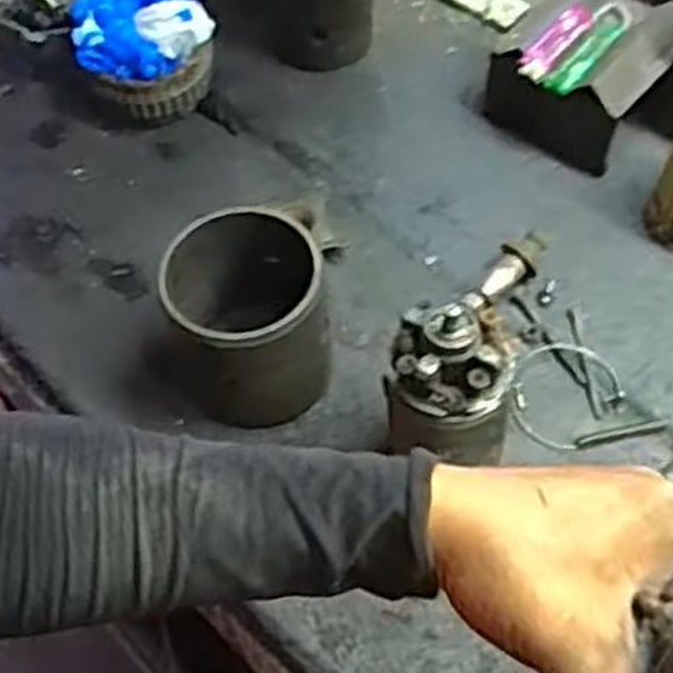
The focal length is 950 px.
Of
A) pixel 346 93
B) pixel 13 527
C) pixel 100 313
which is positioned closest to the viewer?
pixel 13 527

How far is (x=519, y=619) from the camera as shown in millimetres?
335

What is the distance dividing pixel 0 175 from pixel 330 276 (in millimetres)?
331

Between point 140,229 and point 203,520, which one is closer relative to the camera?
point 203,520

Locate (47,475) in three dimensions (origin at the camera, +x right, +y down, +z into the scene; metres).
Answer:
(-0.108, 0.052, 0.348)

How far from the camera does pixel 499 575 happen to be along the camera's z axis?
0.340 metres

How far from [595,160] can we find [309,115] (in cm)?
25.6

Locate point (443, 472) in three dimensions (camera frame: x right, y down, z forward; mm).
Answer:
(40, 51, 365)

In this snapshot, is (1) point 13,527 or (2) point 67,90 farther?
(2) point 67,90

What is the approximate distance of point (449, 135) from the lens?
83.7cm

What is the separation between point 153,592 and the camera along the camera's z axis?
0.359 metres

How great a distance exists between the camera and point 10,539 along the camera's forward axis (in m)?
0.347

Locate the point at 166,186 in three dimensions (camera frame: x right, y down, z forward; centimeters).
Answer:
(-15.1, -13.3, 83.0)

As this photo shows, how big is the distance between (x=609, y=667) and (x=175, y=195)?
59.4cm

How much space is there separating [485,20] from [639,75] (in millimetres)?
198

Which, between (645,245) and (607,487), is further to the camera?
(645,245)

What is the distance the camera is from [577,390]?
2.309 feet

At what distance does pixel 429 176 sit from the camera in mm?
813

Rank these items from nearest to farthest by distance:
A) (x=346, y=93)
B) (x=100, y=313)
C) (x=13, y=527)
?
(x=13, y=527)
(x=100, y=313)
(x=346, y=93)

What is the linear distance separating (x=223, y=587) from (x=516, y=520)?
0.373ft

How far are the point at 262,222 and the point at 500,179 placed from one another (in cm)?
24.2

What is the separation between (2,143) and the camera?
2.820 ft

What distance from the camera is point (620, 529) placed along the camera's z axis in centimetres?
34.5
